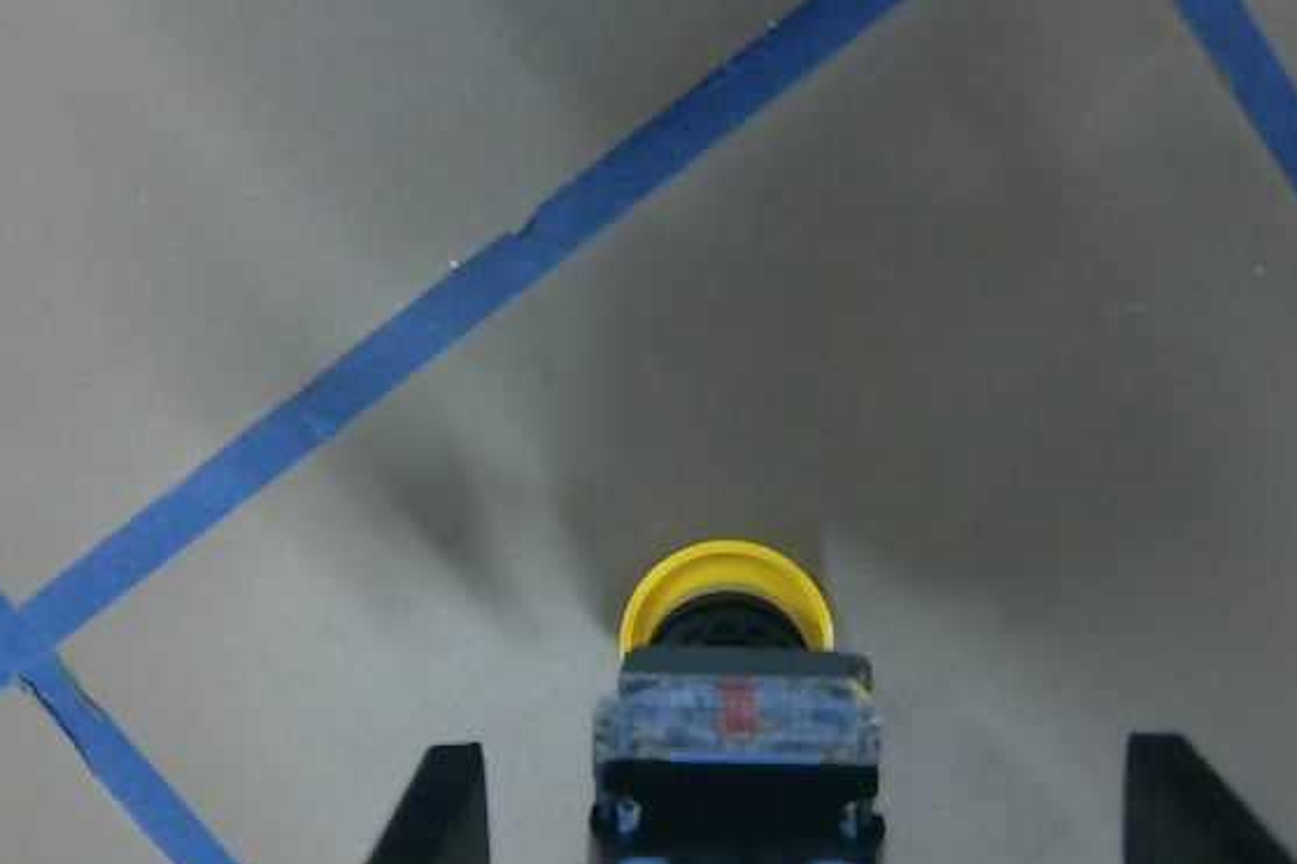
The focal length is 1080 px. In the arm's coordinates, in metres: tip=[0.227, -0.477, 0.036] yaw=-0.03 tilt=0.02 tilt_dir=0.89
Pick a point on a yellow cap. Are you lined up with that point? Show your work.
Yellow cap: pixel (720, 564)
Where the gripper would land: (798, 764)
Gap right in the picture ≈ -0.011 m
Gap up in the picture ≈ 0.021 m
Picture right, in the arm's axes = (cos(yaw), sin(yaw)) = (cos(-0.03), sin(-0.03)) = (1.000, -0.030)
Picture up, in the arm's axes = (-sin(yaw), cos(yaw)) = (0.030, 1.000)
Move = gap right × picture right + gap up × picture up = -0.011 × (1.000, -0.030) + 0.021 × (0.030, 1.000) = (-0.010, 0.021) m
Goal = tip + move = (0.227, -0.477) + (-0.010, 0.021) = (0.217, -0.456) m
Distance to move = √((-0.010)² + 0.021²) = 0.023 m
Lined up (within 0.02 m)? 0.023 ≥ 0.02, so no
